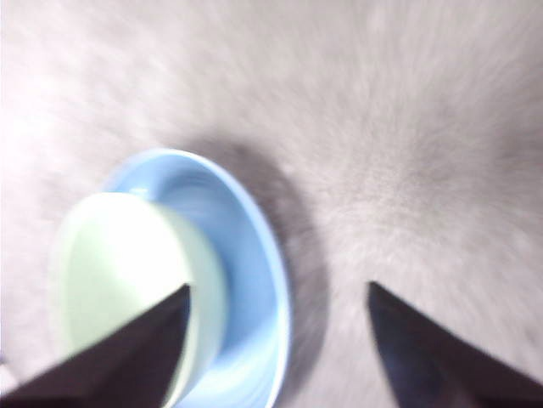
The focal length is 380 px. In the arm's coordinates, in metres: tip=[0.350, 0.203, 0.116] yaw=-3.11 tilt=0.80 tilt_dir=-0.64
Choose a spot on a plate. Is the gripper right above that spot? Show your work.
Plate: at (185, 182)
Where the gripper would land: (389, 275)
Offset right in the picture ≈ -0.138 m
Offset up in the picture ≈ 0.056 m
Picture right, in the arm's axes = (cos(yaw), sin(yaw)) = (cos(-3.11), sin(-3.11)) = (-1.000, -0.032)
Picture up, in the arm's axes = (-sin(yaw), cos(yaw)) = (0.032, -1.000)
Move = offset right * picture right + offset up * picture up = -0.138 * (-1.000, -0.032) + 0.056 * (0.032, -1.000) = (0.140, -0.052) m
Target = tip + move = (0.350, 0.203) + (0.140, -0.052) = (0.490, 0.151) m
Distance to move = sqrt(0.140^2 + (-0.052)^2) = 0.149 m
Lined up (within 0.02 m)? 0.149 >= 0.02, so no
